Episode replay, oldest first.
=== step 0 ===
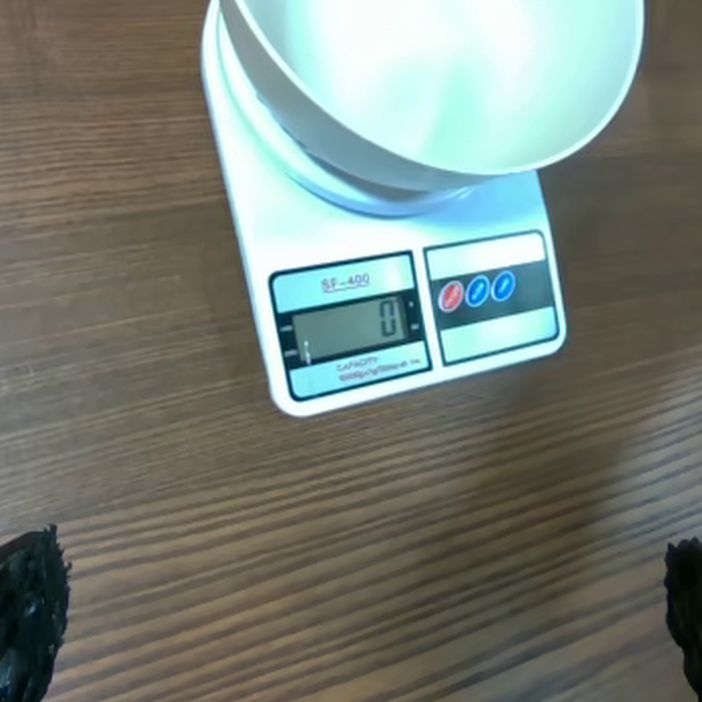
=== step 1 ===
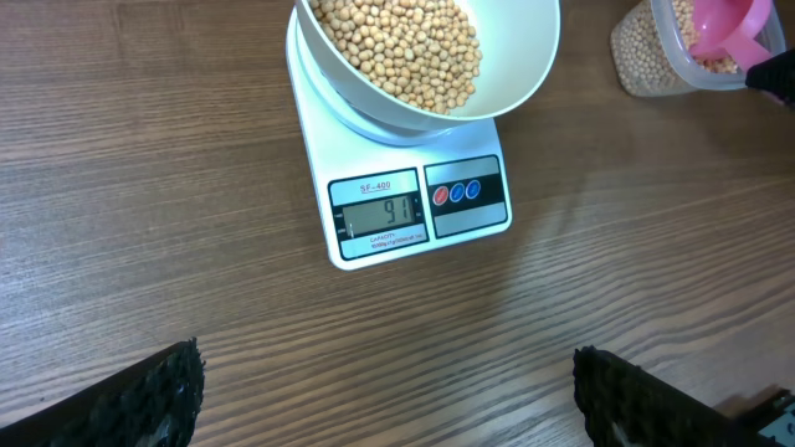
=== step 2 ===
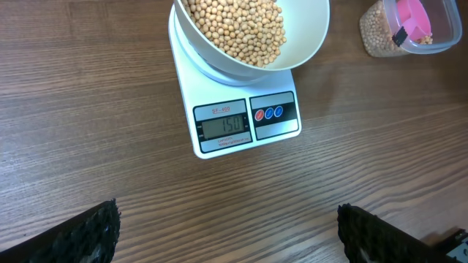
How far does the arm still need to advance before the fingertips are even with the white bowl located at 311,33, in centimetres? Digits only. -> 21
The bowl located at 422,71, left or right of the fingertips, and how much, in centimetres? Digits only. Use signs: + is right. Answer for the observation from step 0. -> +2
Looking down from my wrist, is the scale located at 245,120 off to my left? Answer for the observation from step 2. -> Nope
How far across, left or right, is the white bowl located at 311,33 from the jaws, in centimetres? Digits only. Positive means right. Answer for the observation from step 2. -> +9
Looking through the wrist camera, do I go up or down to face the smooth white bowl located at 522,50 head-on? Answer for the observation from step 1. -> up
